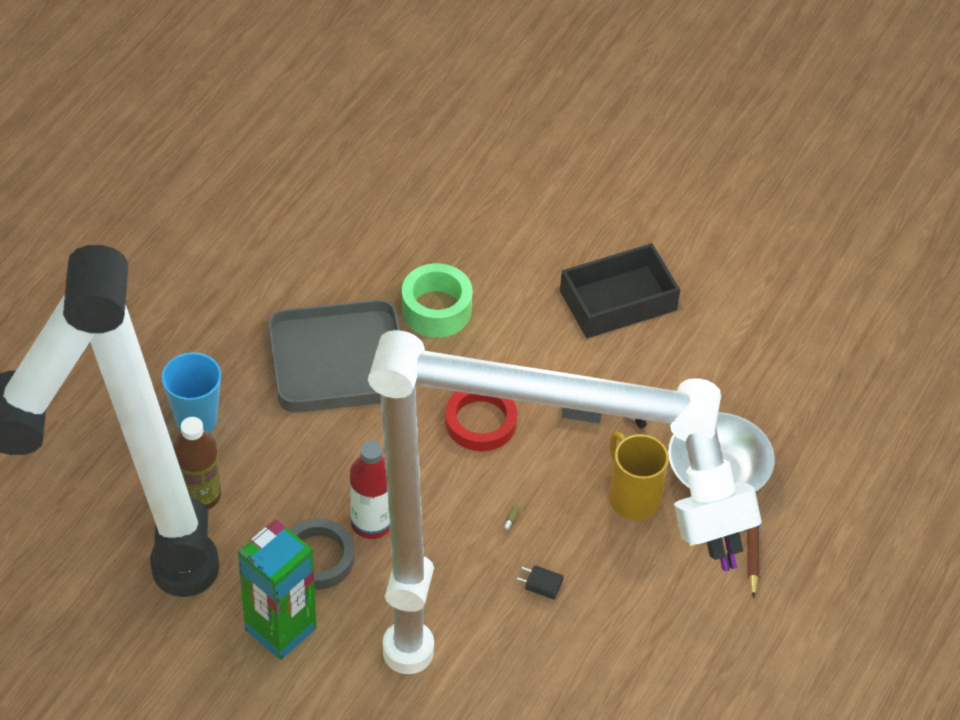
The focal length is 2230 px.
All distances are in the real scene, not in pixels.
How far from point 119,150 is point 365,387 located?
0.629m

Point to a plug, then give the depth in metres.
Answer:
(542,581), 3.136 metres

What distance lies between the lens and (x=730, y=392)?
11.071 ft

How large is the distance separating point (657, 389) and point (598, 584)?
55.5cm

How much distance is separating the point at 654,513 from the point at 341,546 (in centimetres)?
45.5

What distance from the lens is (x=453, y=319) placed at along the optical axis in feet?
11.136

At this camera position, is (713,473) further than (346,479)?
No

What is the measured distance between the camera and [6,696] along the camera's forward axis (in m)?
3.019

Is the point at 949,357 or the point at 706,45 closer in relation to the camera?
the point at 949,357

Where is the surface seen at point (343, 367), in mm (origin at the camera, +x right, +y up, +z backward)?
(-206, -11, -3374)

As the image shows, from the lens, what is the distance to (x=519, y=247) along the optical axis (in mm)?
3535

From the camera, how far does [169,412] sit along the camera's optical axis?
130.55 inches

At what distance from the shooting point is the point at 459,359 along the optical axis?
2583 millimetres

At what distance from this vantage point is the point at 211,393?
3206 mm

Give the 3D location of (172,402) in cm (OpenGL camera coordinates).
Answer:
(-44.4, -6.1, -322.4)

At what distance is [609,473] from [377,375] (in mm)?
809

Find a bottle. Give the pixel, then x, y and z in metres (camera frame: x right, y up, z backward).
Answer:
(198, 462), at (-0.393, -0.143, -3.118)

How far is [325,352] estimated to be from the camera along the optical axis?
3.391m

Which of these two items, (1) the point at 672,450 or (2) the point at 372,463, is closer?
(2) the point at 372,463
